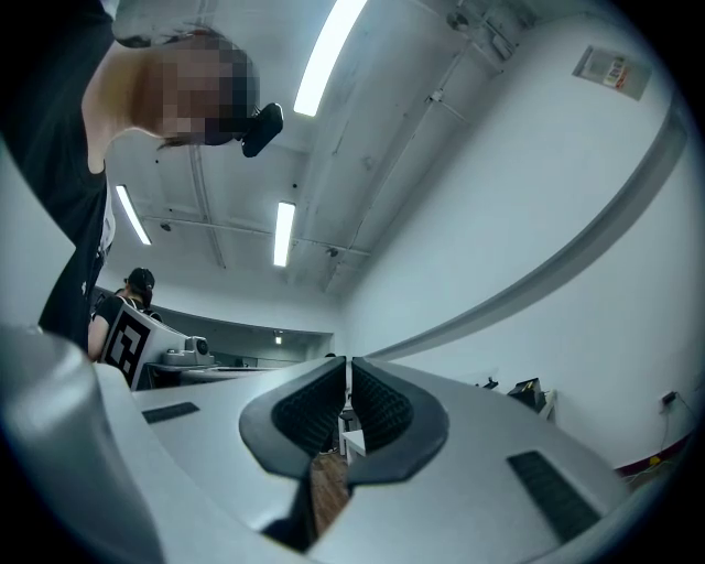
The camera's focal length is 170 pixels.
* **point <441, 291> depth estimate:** 1408 mm
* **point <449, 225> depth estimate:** 1384 mm
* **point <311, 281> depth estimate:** 3928 mm
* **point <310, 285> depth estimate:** 3980 mm
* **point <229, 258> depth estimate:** 3214 mm
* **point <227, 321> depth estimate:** 2926 mm
